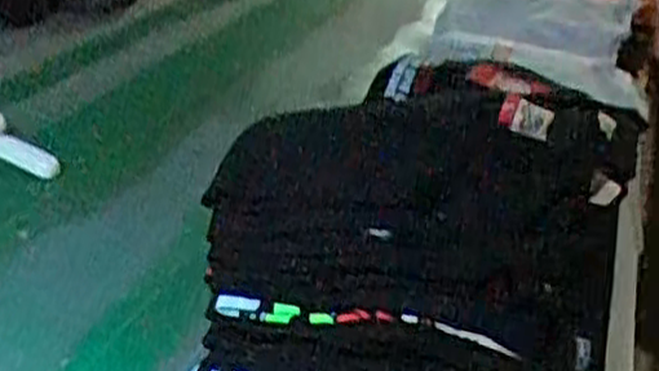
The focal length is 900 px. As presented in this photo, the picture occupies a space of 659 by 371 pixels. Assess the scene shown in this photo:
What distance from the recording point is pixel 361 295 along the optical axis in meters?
0.656

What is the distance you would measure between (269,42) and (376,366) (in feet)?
2.250

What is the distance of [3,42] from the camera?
4.396 ft

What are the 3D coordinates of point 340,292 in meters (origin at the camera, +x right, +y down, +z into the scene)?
(0.008, 0.079, 0.663)

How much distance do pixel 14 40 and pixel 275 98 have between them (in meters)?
0.401

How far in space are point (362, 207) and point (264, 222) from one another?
0.261ft

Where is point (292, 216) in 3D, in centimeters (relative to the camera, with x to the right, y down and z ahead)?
(-2.8, 2.3, 67.2)

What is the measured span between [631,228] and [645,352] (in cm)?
164.8

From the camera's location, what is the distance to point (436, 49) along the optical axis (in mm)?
1184

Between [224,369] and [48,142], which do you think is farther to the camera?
[48,142]

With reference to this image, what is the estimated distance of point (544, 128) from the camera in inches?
26.68

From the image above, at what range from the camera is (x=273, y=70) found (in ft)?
4.255

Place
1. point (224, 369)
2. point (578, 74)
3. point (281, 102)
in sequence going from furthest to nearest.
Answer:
point (281, 102), point (578, 74), point (224, 369)

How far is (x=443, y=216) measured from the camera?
2.166ft

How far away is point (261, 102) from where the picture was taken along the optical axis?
135.8 cm

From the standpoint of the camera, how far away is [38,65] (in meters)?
1.387

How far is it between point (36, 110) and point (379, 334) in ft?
3.049

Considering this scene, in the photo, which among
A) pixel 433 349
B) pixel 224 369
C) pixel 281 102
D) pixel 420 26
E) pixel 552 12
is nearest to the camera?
pixel 433 349

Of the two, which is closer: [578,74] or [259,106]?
[578,74]

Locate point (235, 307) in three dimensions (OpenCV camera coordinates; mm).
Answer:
(-73, 94, 694)

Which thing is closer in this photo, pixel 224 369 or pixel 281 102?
pixel 224 369

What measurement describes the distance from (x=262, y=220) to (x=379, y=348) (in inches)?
5.12

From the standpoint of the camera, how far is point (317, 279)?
665mm
